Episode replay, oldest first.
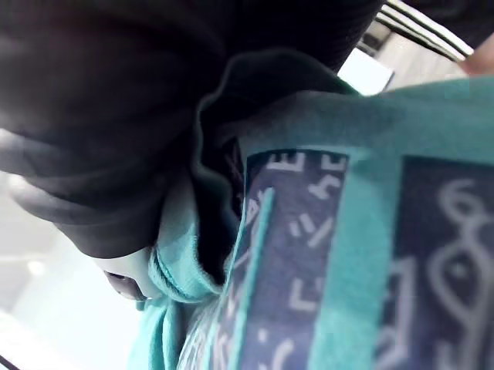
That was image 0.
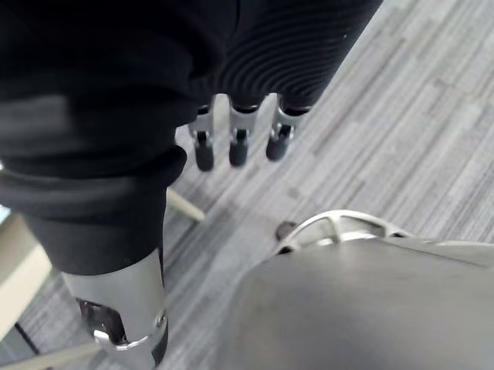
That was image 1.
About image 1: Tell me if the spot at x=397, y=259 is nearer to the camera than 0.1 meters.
No.
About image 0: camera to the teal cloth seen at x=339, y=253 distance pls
Roughly 0.036 meters from the viewpoint.
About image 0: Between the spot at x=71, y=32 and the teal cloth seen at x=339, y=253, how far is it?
0.051 meters or so.
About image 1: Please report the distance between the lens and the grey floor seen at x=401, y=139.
I'd estimate 0.581 meters.
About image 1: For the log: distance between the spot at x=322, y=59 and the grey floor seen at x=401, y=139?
Roughly 0.644 meters.
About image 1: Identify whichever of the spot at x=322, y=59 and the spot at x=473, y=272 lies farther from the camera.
I'd go with the spot at x=473, y=272.
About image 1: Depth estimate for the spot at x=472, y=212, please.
Around 0.509 meters.
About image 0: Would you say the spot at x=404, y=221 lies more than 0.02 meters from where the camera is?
Yes.
